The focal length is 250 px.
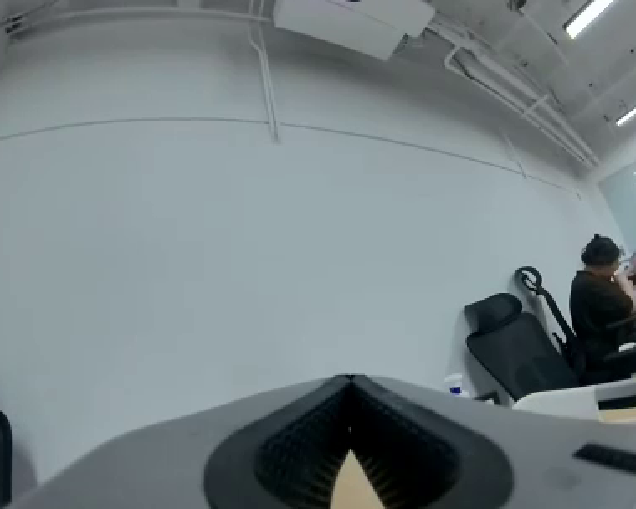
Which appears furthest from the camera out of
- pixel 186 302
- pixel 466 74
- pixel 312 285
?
pixel 466 74

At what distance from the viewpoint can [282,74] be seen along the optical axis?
137.0cm

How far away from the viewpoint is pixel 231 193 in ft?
3.18

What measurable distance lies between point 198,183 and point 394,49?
5.475ft

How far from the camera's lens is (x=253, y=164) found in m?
1.05

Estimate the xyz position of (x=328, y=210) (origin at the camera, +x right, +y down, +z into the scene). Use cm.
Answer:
(4.7, -19.5, 109.5)

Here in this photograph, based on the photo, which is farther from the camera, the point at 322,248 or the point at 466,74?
the point at 466,74

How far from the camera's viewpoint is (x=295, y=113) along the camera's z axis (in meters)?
1.27

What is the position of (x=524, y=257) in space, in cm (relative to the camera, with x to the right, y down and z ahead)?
(157.4, 2.1, 157.4)

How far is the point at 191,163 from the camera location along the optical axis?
0.96m

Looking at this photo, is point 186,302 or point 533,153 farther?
point 533,153

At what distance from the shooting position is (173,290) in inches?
30.25

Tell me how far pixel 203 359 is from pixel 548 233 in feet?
9.66

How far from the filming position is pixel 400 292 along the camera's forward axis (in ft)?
3.48

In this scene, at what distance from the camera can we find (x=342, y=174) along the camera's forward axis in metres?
1.20

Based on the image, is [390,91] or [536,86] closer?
[390,91]

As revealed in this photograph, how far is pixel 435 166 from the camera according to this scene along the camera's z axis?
60.62 inches

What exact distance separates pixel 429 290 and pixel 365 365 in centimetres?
48.8

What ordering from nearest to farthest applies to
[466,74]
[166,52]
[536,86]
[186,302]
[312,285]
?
[186,302] → [312,285] → [166,52] → [466,74] → [536,86]

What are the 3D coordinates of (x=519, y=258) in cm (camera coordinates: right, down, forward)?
(148.4, 3.3, 153.7)

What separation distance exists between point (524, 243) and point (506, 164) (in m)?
0.96

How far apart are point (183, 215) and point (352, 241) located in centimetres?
67.6

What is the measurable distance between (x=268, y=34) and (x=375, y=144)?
116.8 cm
